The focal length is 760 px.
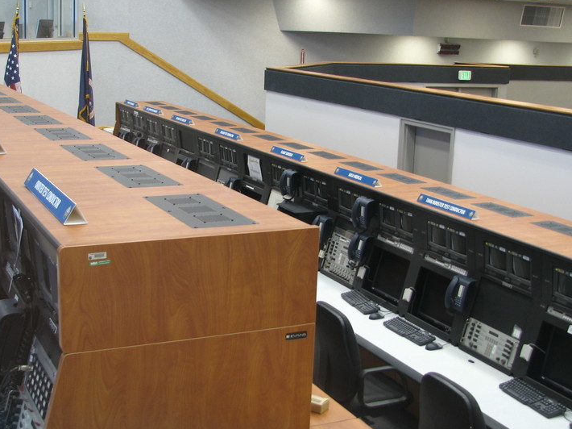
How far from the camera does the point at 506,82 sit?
11.5m

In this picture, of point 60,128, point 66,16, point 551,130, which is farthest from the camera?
point 66,16

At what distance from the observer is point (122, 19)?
40.9ft

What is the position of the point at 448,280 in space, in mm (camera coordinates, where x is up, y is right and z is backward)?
(-373, 920, -4329)

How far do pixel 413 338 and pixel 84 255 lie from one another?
2756mm

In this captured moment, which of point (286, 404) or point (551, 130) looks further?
point (551, 130)

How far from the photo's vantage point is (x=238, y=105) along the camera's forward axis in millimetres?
13897

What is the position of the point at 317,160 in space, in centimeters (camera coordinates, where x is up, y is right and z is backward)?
(39, 23, -548)

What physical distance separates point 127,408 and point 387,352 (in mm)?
2329

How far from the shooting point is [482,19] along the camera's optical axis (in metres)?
13.4

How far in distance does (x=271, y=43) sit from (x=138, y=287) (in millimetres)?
12637

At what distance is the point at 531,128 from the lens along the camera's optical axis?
19.5 feet

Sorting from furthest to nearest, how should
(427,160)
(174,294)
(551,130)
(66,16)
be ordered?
(66,16), (427,160), (551,130), (174,294)

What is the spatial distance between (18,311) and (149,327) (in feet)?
1.82

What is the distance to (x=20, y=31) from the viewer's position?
1093 cm

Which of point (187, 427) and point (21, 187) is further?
point (21, 187)

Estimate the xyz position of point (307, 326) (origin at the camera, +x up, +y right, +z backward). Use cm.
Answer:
(-29, 5, -196)

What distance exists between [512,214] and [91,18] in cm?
966

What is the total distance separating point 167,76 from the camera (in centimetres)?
1300

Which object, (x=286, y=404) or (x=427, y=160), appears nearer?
(x=286, y=404)

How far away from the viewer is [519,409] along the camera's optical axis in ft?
11.1

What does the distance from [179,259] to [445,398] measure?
1.72 m

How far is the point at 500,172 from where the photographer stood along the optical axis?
636 cm
